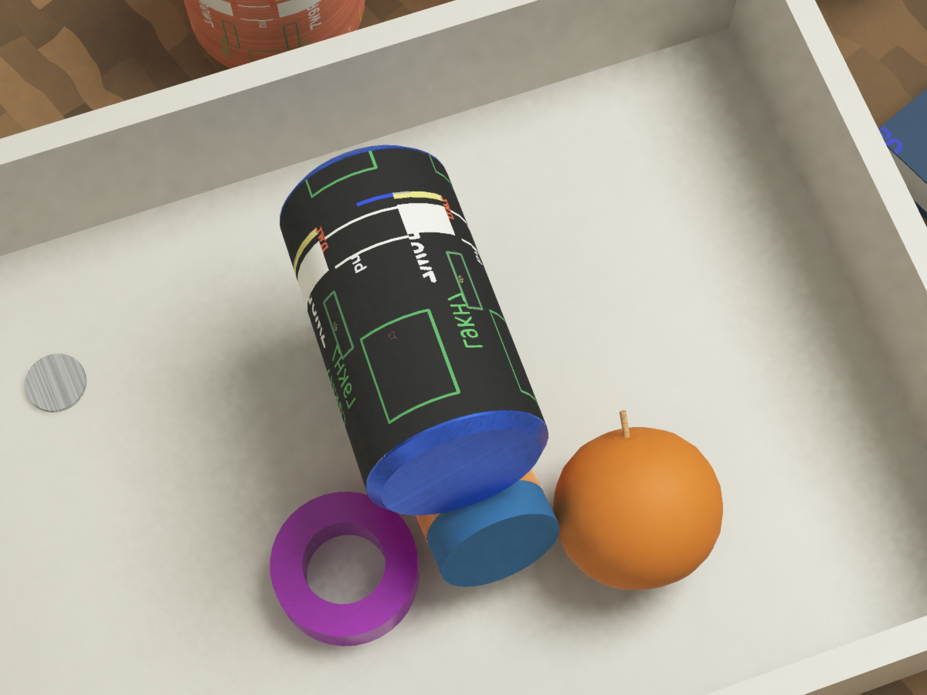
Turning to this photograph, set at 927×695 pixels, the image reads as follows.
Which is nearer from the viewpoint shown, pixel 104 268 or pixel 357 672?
pixel 357 672

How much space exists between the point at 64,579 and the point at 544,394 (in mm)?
205

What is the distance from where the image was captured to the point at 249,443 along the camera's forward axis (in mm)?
687

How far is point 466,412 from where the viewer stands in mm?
556

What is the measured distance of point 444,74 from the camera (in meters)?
0.706

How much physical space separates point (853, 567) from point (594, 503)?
0.121 metres

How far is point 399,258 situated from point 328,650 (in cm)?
16.8

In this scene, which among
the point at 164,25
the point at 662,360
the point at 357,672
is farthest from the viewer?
the point at 164,25

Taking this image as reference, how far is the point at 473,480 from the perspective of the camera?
1.934 feet

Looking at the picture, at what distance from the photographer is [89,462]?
0.685m

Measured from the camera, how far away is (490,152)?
73.3cm

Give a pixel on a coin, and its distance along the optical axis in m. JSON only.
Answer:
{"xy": [56, 382], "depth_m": 0.695}

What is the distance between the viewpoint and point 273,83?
26.24 inches

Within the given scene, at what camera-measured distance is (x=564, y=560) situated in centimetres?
66.9

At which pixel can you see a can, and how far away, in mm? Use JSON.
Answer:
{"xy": [410, 331], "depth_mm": 571}

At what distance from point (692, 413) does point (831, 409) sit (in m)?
0.057

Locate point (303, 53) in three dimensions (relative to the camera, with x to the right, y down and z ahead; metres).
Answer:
(-0.063, -0.116, 0.669)

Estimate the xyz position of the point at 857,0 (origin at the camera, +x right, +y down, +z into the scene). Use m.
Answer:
(0.177, -0.156, 0.763)
